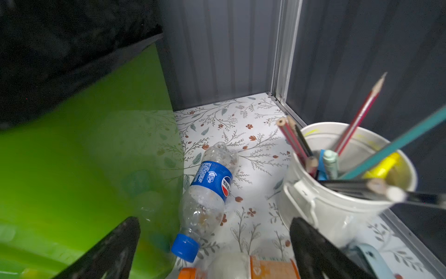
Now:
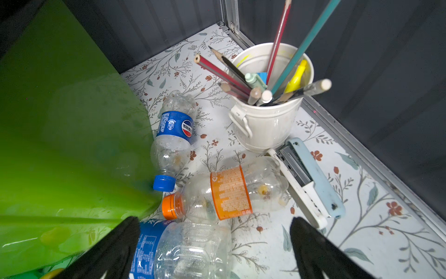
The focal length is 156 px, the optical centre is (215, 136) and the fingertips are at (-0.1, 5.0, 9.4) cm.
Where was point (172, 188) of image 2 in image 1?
[192, 258]
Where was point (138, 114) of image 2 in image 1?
[173, 153]
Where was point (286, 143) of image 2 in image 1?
[352, 247]
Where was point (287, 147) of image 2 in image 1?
[355, 254]
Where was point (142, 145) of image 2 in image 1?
[168, 188]
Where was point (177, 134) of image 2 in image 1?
[215, 190]
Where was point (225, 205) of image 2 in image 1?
out of view
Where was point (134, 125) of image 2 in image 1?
[165, 163]
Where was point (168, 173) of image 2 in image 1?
[192, 234]
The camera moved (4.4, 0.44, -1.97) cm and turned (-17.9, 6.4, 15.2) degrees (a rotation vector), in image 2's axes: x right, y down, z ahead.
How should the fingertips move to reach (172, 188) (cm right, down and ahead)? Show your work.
In image 1: (192, 258)
Lens distortion: small
Corrected for the turn = (192, 258) rotated by (17.9, -6.4, -15.2) degrees = (201, 198)
Disparity in x = 201 − 172 = 29 px
Pixels from centre = 201 − 215 = -14 px
Depth = (focal length × move right − pixels from centre × move ahead) / disparity = (156 × 4.4 − (-14) × (-1.97)) / 29 = (686.4 − 27.58) / 29 = 658.82 / 29 = 22.7 cm
Right of the camera ≈ -6.3 cm
Down from the camera ≈ 7.2 cm
From the fingertips = (right, down, depth) − fingertips = (-6.3, 7.2, 22.7) − (-0.1, 5.0, 9.4) = (-6.2, 2.2, 13.3) cm
If I closed now, would that point be between the fingertips? no
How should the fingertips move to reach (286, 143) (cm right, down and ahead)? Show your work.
In image 1: (352, 247)
Lens distortion: small
Corrected for the turn = (352, 247) rotated by (17.9, -6.4, -15.2) degrees = (324, 152)
Disparity in x = 324 − 286 = 38 px
Pixels from centre = 324 − 215 = 109 px
Depth = (focal length × move right − pixels from centre × move ahead) / disparity = (156 × 4.4 − 109 × (-1.97)) / 38 = (686.4 − (-214.73)) / 38 = 901.13 / 38 = 23.7 cm
Right of the camera = (x − centre x) × depth / focal length = (286 − 215) × 23.7 / 156 = 10.8 cm
Down from the camera = (y − centre y) × depth / focal length = (143 − 136) × 23.7 / 156 = 1.1 cm
From the fingertips = (right, down, depth) − fingertips = (10.8, 1.1, 23.7) − (-0.1, 5.0, 9.4) = (10.9, -3.9, 14.3) cm
If I closed now, would that point be between the fingertips? no
